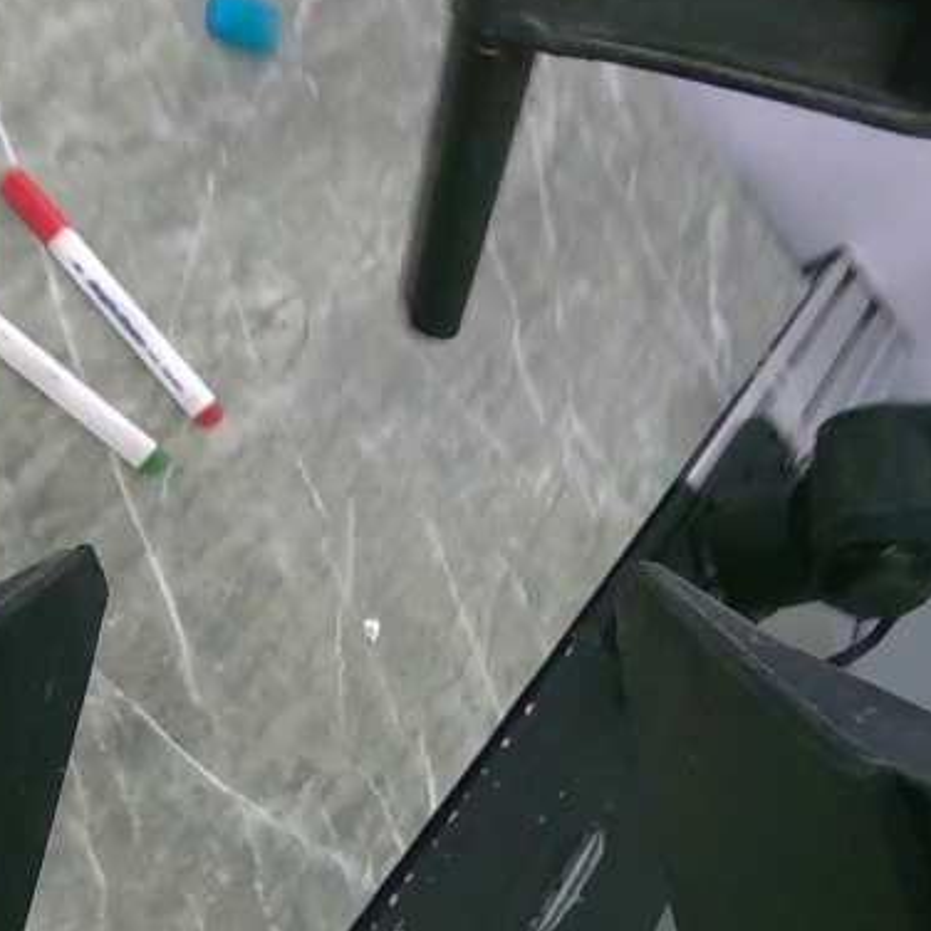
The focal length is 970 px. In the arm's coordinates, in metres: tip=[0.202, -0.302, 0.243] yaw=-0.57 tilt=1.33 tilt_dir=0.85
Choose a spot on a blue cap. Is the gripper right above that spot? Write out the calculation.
Blue cap: pixel (243, 18)
Where the gripper would land: (27, 734)
Error right in the image ≈ 0.037 m
Error up in the image ≈ 0.321 m
Image right, in the arm's axes = (cos(yaw), sin(yaw)) = (cos(-0.57), sin(-0.57)) = (0.842, -0.540)
Image up, in the arm's axes = (-sin(yaw), cos(yaw)) = (0.540, 0.842)
Move = error right · image right + error up · image up = 0.037 · (0.842, -0.540) + 0.321 · (0.540, 0.842) = (0.204, 0.250) m
Target = tip + move = (0.202, -0.302) + (0.204, 0.250) = (0.406, -0.052) m
Distance to move = √(0.204² + 0.250²) = 0.323 m
Lined up (within 0.02 m)? 0.323 ≥ 0.02, so no
